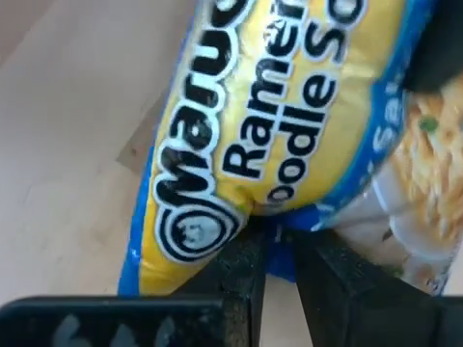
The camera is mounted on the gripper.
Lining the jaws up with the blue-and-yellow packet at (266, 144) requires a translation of 0.007 m left and 0.039 m up.
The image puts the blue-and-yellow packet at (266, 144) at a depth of 0.067 m.
